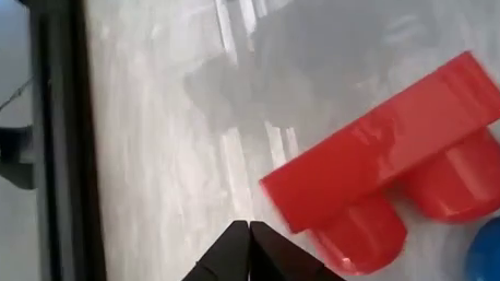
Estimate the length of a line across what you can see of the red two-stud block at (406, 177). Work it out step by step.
Physical size ≈ 3.7 cm
Edge pixels: (367, 114), (432, 218)
Apparent size = √((432 - 367)² + (218 - 114)²) = 123 px
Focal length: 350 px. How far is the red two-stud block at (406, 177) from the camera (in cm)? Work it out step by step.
Distance from the camera = focal length × physical size / apparent size = 350 × 3.7 / 123 = 10.5 cm
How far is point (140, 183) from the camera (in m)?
0.155
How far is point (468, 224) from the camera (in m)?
0.111
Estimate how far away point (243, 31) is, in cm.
14.7
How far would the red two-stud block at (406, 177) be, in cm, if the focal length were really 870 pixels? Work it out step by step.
Distance from the camera = focal length × physical size / apparent size = 870 × 3.7 / 123 = 26.2 cm
